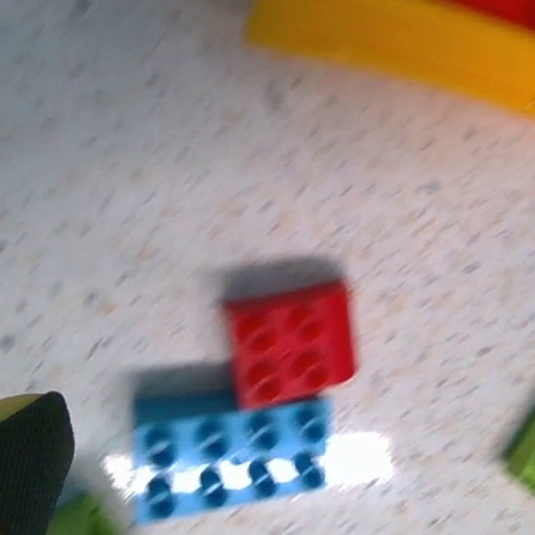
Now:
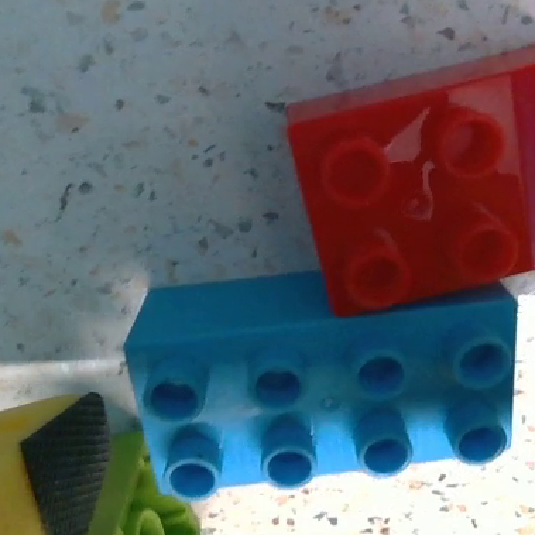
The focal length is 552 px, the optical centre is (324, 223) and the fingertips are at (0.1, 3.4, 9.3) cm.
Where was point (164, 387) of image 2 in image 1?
[152, 451]
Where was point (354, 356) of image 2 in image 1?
[253, 430]
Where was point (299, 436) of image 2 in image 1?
[219, 481]
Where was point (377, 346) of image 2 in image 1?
[264, 424]
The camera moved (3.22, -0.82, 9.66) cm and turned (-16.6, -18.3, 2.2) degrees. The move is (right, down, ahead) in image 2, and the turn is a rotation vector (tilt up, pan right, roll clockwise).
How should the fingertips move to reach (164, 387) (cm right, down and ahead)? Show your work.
In image 1: (152, 451)
Lens distortion: small
Without the rotation = (152, 451) rotated by (16.6, 18.3, -2.2) degrees = (345, 275)
Disparity in x = 345 - 164 = 181 px
Pixels from centre = 345 - 324 = 21 px
Depth = (focal length × move right - pixels from centre × move ahead) / disparity = (552 × 3.22 - 21 × 9.66) / 181 = (1777.44 - 202.86) / 181 = 1574.58 / 181 = 8.7 cm
Right of the camera = (x - centre x) × depth / focal length = (164 - 324) × 8.7 / 552 = -2.5 cm
Down from the camera = (y - centre y) × depth / focal length = (387 - 223) × 8.7 / 552 = 2.6 cm
Offset = (right, down, depth) - fingertips = (-2.5, 2.6, 8.7) - (0.1, 3.4, 9.3) = (-2.6, -0.8, -0.6) cm
Between the fingers? maybe
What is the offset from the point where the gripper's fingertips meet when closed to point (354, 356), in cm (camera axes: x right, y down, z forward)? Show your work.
In image 1: (253, 430)
Lens distortion: small
Without the rotation = (253, 430) rotated by (16.6, 18.3, -2.2) degrees = (436, 260)
Disparity in y = 260 - 356 = -96 px
Pixels from centre = 260 - 223 = 37 px
Depth = (focal length × move down - pixels from centre × move ahead) / disparity = (552 × (-0.82) - 37 × 9.66) / (-96) = (-452.64 - 357.42) / (-96) = -810.06 / (-96) = 8.4 cm
Right of the camera = (x - centre x) × depth / focal length = (354 - 324) × 8.4 / 552 = 0.5 cm
Down from the camera = (y - centre y) × depth / focal length = (356 - 223) × 8.4 / 552 = 2.0 cm
Offset = (right, down, depth) - fingertips = (0.5, 2.0, 8.4) - (0.1, 3.4, 9.3) = (0.4, -1.4, -0.9) cm
Between the fingers? maybe
